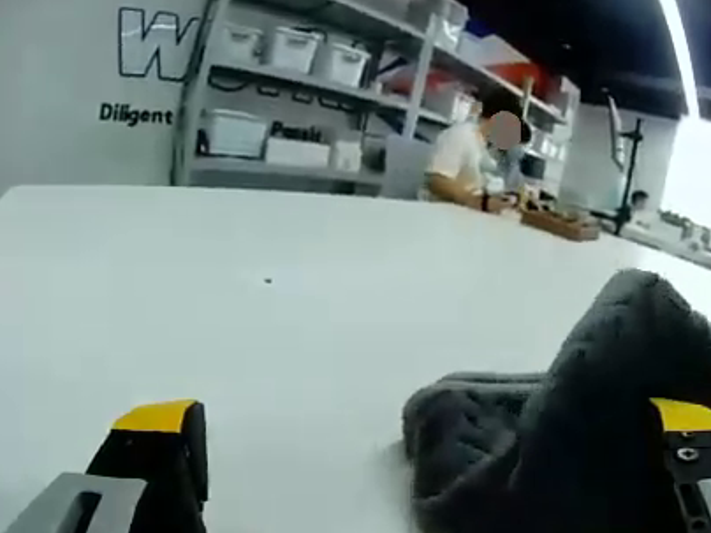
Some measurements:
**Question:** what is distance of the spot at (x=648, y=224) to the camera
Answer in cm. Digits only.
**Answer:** 277.4

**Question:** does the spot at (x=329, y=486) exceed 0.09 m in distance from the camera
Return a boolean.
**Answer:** True

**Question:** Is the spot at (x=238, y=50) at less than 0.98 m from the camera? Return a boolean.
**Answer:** False

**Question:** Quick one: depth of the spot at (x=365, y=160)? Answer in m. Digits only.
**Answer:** 2.892

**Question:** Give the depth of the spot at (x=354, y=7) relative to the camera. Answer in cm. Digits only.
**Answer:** 201.3

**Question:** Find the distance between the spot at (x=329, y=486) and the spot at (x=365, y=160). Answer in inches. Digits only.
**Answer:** 113.4

